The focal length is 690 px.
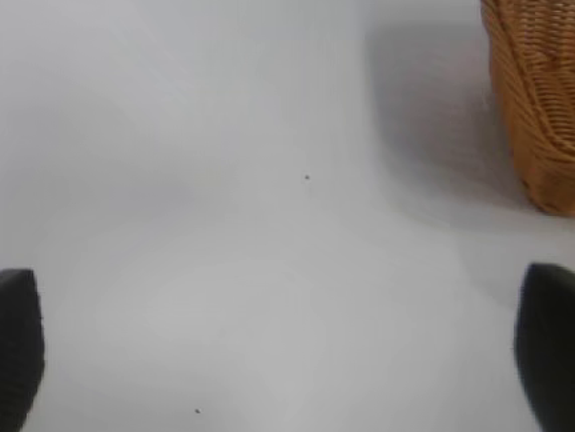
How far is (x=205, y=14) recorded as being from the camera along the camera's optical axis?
1.823ft

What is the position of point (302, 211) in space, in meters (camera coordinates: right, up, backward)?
(0.010, 0.003, -0.443)

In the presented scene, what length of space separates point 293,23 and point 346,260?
0.230 meters

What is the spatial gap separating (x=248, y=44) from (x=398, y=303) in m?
0.246

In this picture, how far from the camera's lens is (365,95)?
20.08 inches

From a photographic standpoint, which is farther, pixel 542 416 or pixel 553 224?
pixel 553 224

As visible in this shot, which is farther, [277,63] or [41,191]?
[277,63]

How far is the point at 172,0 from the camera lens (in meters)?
0.562

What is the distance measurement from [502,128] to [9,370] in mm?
442

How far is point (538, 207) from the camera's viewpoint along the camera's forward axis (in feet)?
1.467

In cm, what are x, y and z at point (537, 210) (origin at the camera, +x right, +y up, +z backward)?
(16.4, 0.4, -45.3)

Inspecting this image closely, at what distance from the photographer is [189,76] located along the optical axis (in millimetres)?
511

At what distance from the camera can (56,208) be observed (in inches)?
17.09

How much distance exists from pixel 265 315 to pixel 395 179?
0.444 feet

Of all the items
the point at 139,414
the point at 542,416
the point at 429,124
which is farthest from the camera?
the point at 429,124

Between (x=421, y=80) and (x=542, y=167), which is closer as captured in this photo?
(x=542, y=167)

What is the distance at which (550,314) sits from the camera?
11.2 cm

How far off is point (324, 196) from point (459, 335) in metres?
0.122

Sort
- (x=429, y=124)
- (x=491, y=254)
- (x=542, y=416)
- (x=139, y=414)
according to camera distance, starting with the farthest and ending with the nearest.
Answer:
(x=429, y=124)
(x=491, y=254)
(x=139, y=414)
(x=542, y=416)

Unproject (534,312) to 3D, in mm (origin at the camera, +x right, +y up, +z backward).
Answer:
(42, -16, -119)

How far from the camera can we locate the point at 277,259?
420 millimetres

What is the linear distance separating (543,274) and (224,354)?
0.285 m

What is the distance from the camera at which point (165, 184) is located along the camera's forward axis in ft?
1.477
